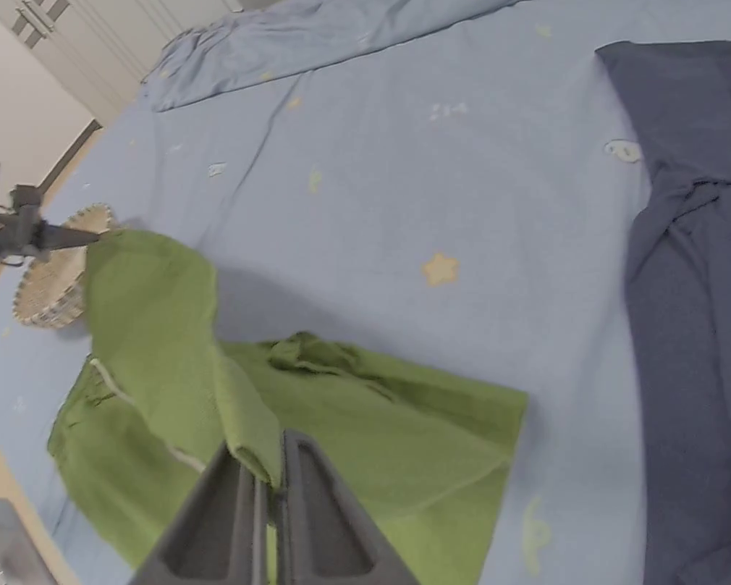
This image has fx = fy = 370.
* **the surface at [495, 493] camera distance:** 25.6cm
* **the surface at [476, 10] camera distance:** 54.9cm
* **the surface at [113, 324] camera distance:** 32.3cm
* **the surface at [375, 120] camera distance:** 50.8cm
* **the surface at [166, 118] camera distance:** 84.9cm
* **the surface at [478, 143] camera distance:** 42.1cm
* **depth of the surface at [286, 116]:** 60.4cm
